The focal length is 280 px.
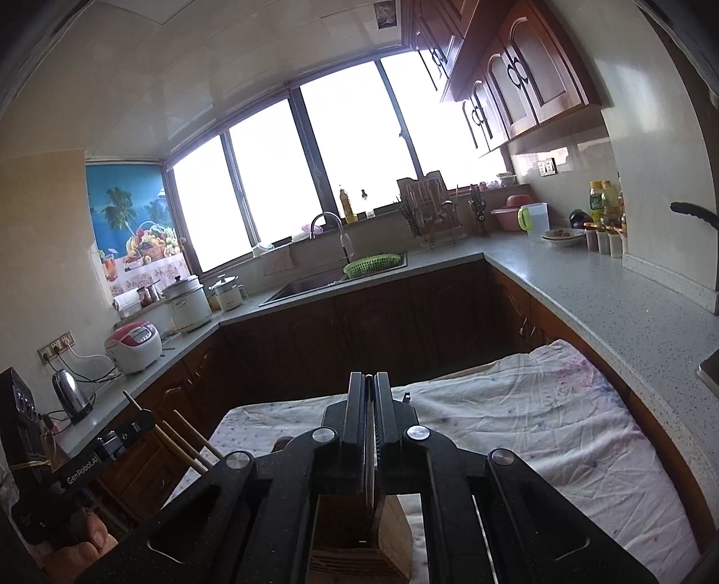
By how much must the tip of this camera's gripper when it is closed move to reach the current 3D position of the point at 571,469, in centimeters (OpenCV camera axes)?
(24.8, 15.9, 9.1)

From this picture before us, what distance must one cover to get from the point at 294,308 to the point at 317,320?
12.7 cm

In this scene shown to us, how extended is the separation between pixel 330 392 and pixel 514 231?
52.27 inches

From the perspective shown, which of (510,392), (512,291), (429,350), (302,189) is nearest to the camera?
(510,392)

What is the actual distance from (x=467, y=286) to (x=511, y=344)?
33.2 centimetres

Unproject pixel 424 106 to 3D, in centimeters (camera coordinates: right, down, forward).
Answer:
(40.4, -137.6, 149.1)

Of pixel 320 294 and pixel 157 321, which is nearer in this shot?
pixel 320 294

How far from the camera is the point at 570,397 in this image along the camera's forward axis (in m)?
0.33

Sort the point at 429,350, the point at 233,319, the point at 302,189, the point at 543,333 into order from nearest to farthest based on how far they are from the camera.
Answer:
the point at 543,333, the point at 429,350, the point at 233,319, the point at 302,189

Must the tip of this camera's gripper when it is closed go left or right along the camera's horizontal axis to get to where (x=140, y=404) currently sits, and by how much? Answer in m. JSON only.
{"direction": "left", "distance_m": 0.912}

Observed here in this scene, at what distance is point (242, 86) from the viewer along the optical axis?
52.22 inches

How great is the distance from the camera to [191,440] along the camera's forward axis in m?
0.99

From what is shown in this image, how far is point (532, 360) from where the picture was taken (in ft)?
1.43

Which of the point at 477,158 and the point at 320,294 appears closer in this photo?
the point at 320,294

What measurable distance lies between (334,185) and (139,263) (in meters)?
1.55

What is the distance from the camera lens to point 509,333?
95.5cm

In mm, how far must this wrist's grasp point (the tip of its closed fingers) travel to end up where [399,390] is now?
398

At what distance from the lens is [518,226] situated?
4.092 feet

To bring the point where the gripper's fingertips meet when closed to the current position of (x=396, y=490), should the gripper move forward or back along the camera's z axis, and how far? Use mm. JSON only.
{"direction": "back", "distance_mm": 63}

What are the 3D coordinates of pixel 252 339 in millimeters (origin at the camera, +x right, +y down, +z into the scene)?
(-609, 170, 1411)

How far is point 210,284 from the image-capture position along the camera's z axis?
2040mm

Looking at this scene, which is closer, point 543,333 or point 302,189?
point 543,333

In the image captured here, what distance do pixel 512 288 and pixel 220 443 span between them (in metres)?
0.95

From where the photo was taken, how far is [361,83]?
148.0 centimetres

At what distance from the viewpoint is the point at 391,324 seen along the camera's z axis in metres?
1.27

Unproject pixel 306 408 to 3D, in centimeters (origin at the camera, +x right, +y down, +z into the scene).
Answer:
(-12.0, 20.5, 53.1)

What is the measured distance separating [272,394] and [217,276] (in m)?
1.13
